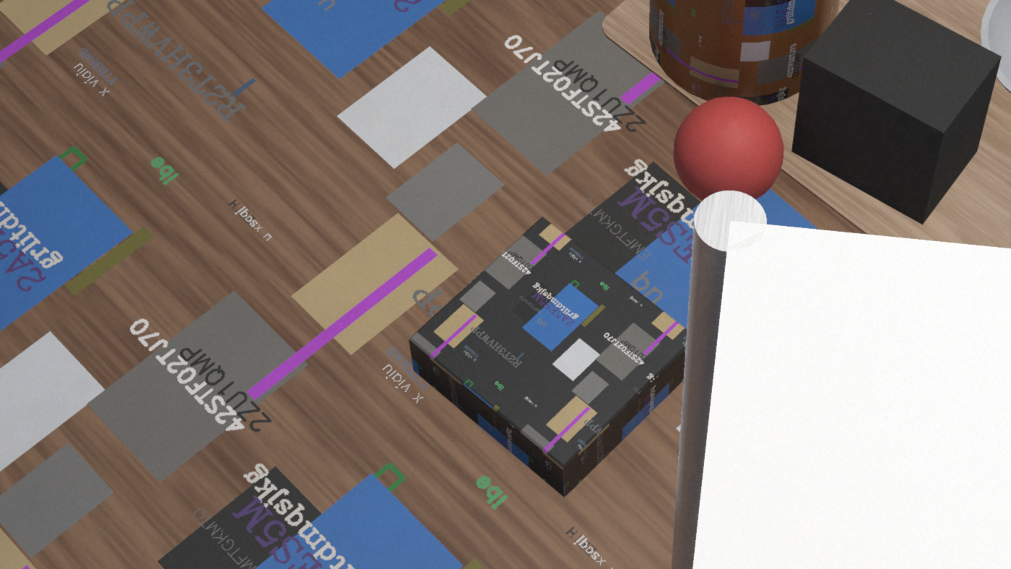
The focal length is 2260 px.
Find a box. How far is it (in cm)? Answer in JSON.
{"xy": [552, 355], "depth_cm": 86.8}
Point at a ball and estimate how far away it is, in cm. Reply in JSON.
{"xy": [728, 149], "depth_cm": 89.5}
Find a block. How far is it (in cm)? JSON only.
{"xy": [893, 104], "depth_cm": 87.3}
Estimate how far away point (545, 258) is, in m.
0.890
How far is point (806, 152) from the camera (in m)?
0.936
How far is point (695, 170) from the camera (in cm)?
90.3
